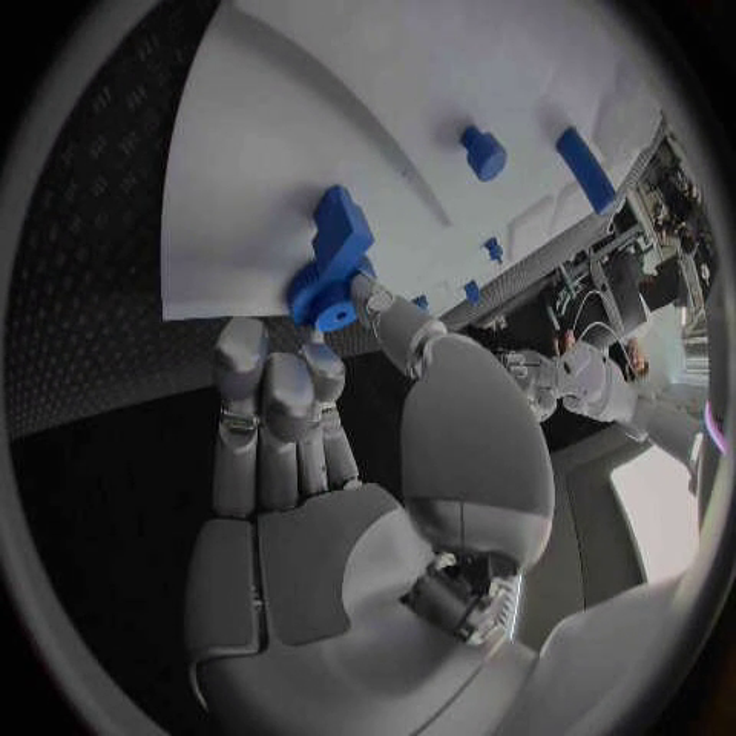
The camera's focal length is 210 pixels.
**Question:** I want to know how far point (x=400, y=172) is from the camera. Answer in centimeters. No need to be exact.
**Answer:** The camera is 7 centimeters from point (x=400, y=172).

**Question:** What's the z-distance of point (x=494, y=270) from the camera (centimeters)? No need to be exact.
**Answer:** It's about 26 centimeters away.

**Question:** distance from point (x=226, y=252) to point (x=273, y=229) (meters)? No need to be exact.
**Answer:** Around 0.02 meters.

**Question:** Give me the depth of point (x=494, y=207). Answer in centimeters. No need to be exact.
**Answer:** The camera is 12 centimeters from point (x=494, y=207).

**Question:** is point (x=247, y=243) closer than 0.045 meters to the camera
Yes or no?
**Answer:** No.

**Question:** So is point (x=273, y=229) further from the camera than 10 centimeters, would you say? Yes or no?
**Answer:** No.

